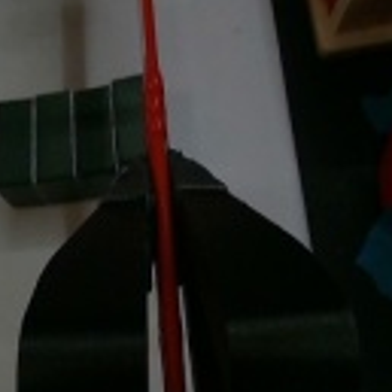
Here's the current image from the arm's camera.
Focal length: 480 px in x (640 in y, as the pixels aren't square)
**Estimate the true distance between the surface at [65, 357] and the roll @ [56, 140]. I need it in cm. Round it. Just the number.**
20

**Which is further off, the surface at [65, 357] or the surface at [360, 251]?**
surface at [360, 251]

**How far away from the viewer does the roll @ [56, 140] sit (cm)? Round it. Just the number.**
26

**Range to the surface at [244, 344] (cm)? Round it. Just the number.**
7

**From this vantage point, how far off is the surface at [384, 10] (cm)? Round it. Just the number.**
29

